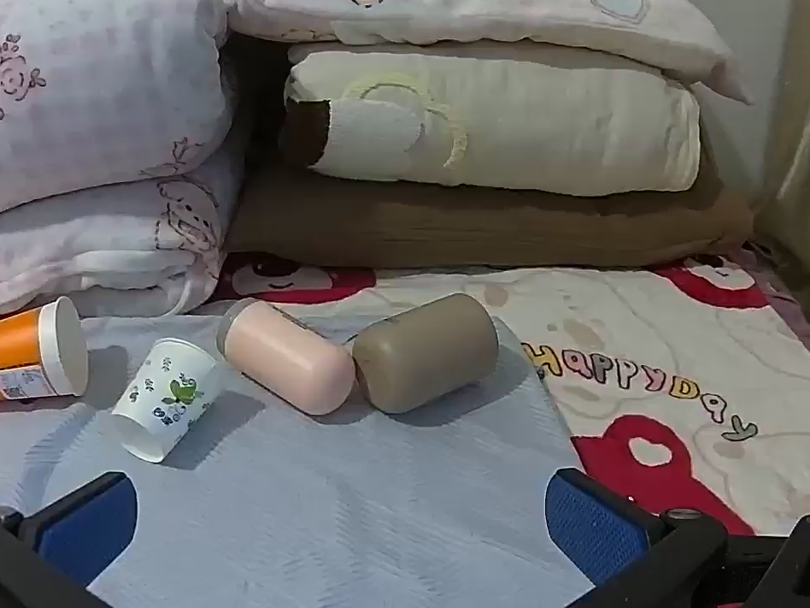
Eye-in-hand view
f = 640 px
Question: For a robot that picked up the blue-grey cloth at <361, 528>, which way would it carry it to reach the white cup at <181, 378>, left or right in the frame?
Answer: left

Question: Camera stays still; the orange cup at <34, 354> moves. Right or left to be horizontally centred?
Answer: right

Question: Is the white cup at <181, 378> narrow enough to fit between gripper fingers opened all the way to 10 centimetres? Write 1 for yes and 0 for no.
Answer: 1

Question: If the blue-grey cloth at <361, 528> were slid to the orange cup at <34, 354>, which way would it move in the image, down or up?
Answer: up

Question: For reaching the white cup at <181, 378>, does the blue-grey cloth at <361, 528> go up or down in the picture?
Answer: up

